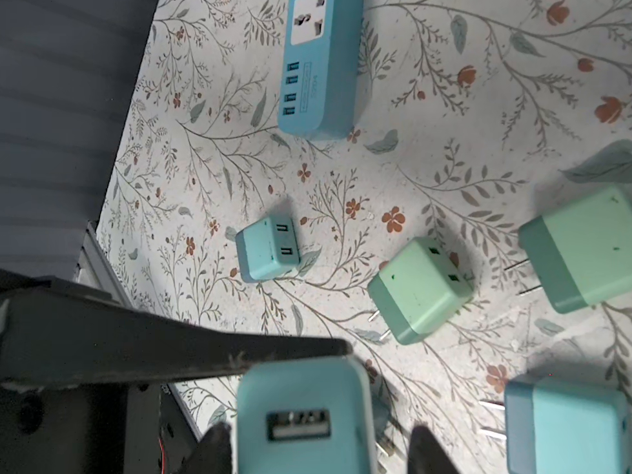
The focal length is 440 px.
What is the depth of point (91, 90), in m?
0.604
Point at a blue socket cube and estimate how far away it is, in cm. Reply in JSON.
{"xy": [567, 422], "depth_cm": 18.5}
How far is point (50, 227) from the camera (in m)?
0.652
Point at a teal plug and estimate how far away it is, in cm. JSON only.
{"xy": [270, 254], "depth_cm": 33.1}
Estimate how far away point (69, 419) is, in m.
0.117
